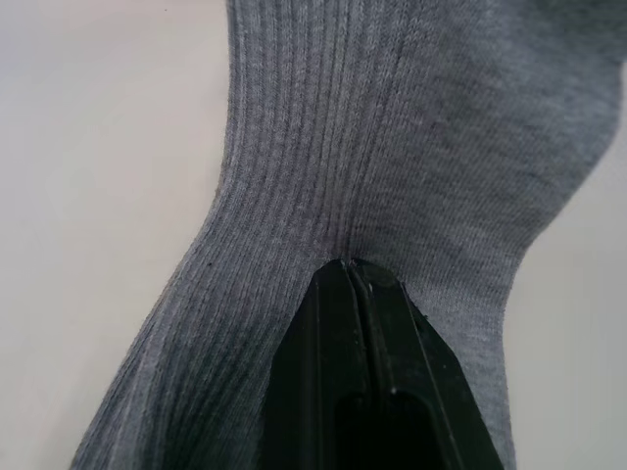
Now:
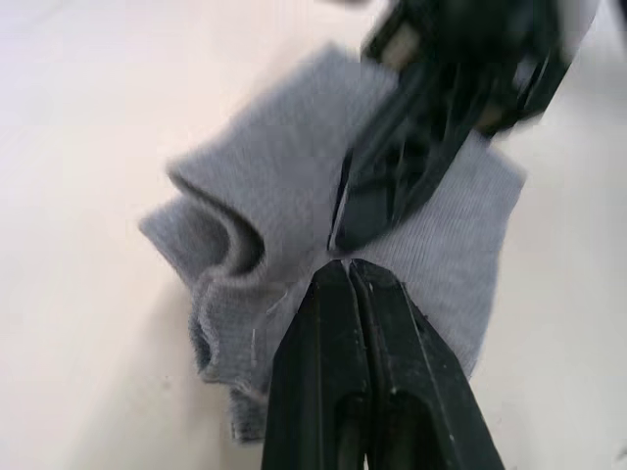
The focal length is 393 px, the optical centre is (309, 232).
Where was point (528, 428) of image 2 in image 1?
out of view
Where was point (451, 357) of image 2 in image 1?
on the gripper
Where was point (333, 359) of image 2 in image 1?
on the gripper
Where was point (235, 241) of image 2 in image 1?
moved
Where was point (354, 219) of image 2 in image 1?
moved
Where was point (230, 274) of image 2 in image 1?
moved
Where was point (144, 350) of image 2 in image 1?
out of view
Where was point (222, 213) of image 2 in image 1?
moved
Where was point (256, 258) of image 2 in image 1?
moved
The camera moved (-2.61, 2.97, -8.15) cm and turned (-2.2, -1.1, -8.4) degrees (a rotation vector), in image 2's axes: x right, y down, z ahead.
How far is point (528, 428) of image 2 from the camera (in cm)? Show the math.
Same point in image 1: out of view, so can't triangulate
Depth ≈ 11.9 cm
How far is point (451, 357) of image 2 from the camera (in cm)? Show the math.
Same point in image 1: it moves with the camera, so can't triangulate
Depth ≈ 6.5 cm
